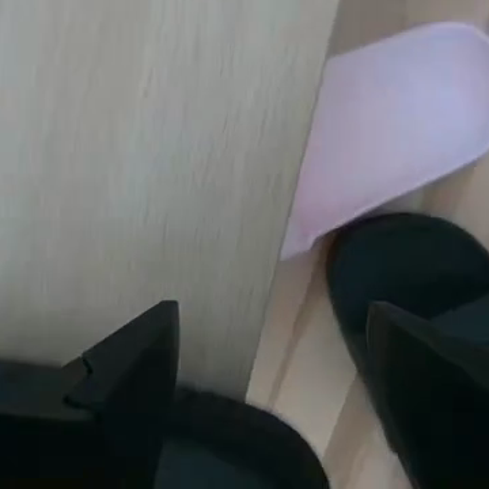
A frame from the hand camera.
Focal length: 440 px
Shift the hand to face the inner pink slide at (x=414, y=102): how much over and up or down?
Answer: right 8.4 centimeters, up 4.9 centimeters
